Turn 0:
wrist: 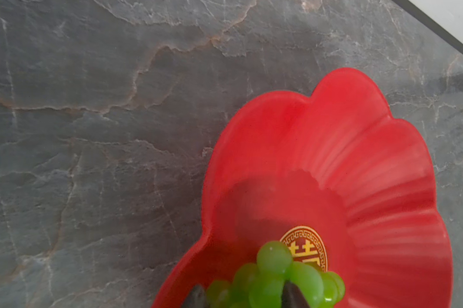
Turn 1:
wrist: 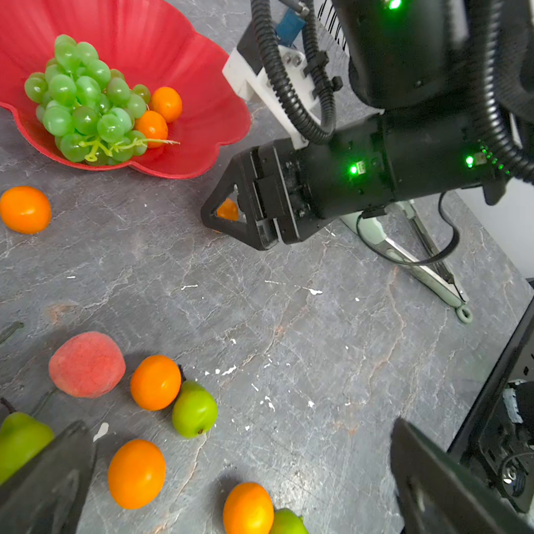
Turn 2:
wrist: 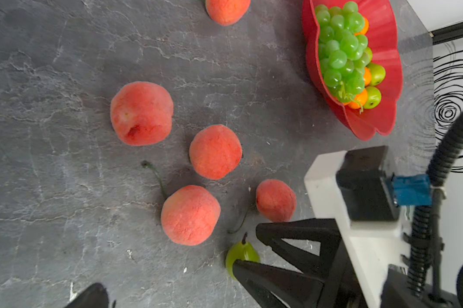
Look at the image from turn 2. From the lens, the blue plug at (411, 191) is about 152 mm away.
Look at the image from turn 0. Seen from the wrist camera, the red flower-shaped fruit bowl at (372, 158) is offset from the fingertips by 103 mm to the right.
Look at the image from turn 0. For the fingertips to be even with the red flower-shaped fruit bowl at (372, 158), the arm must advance 134 mm.
